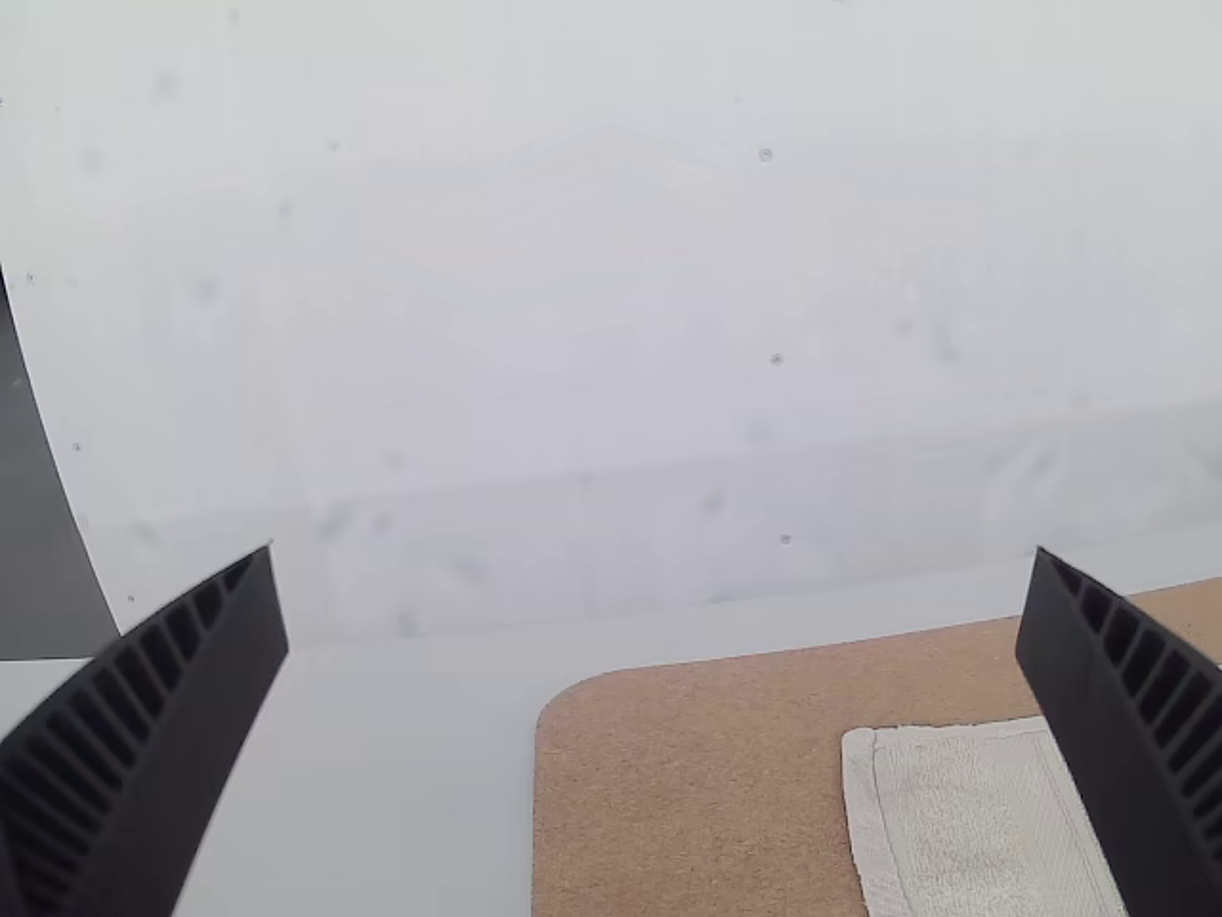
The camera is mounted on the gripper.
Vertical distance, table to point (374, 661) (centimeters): 0.0
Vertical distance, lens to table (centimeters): 30.9
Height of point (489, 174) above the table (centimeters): 15.0
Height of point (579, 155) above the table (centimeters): 15.5
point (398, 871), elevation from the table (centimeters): 0.0
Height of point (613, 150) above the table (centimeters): 15.6
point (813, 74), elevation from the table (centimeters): 19.8
